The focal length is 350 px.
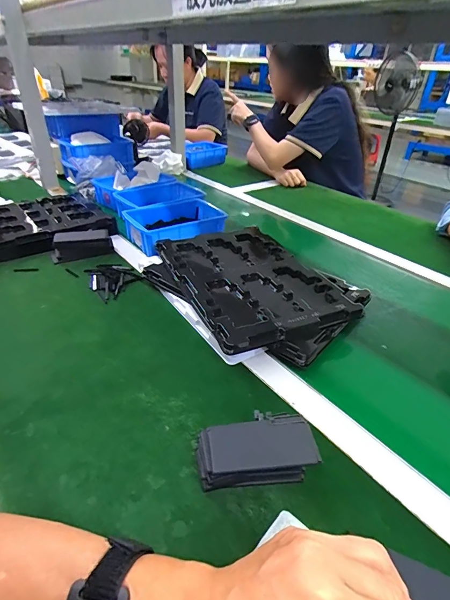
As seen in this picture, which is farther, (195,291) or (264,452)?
(195,291)

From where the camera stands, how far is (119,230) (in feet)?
2.638

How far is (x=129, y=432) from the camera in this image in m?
0.388

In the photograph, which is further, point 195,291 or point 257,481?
point 195,291

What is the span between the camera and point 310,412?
420 mm

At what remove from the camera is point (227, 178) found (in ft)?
4.562

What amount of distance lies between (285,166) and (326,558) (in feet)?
3.930

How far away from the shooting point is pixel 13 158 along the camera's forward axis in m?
1.150

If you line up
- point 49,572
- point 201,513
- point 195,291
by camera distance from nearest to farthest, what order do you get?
point 49,572
point 201,513
point 195,291

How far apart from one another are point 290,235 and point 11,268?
0.993 metres

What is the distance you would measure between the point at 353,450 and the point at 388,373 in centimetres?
19.1

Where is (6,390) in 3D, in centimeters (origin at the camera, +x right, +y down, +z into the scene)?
(-26.2, 10.9, 42.5)

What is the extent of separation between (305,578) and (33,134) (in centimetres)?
123.5

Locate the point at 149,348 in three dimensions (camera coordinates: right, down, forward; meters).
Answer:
(-0.108, 0.069, 0.505)

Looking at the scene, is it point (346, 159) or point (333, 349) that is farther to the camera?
point (346, 159)

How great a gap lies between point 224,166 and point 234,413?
1151 mm

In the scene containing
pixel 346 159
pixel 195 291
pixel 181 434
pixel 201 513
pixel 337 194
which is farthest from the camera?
pixel 346 159

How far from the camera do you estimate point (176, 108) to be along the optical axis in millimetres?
1165

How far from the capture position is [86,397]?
42.5cm

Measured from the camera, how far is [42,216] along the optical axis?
2.581 feet

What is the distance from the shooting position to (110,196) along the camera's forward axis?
2.967ft

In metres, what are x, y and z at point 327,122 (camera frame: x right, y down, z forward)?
(0.328, -0.565, 1.127)

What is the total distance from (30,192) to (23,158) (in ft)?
0.719
